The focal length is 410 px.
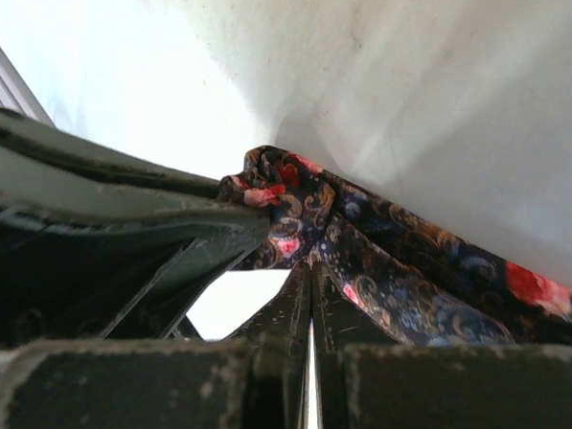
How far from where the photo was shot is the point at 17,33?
31.9 cm

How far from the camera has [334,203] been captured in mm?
149

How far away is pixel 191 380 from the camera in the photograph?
0.111 ft

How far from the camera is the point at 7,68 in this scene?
360mm

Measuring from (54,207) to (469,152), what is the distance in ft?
0.333

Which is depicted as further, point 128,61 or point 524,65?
point 128,61

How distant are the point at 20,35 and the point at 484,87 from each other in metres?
0.341

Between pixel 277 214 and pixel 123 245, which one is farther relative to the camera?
pixel 277 214

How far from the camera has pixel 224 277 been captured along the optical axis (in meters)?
0.223

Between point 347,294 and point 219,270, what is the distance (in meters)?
0.046

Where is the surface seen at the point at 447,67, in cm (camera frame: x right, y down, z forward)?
(4.5, -4.1, 11.1)

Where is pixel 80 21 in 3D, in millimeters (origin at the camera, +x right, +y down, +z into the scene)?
(-119, -112, 247)

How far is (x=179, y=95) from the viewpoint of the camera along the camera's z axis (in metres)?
0.202

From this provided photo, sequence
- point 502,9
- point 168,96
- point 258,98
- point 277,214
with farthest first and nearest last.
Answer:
point 168,96, point 258,98, point 277,214, point 502,9

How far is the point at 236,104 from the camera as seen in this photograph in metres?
0.176

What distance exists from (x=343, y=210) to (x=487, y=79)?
63 millimetres

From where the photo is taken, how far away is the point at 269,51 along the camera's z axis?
15.4 cm

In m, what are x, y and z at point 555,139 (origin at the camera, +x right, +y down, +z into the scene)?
(0.067, -0.019, 0.097)

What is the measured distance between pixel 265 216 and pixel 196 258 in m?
0.027

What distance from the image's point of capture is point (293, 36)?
0.145 metres

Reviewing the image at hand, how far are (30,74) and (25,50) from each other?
17mm

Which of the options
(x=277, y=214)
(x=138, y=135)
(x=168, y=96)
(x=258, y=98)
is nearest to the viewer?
(x=277, y=214)

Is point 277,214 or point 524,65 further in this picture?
point 277,214
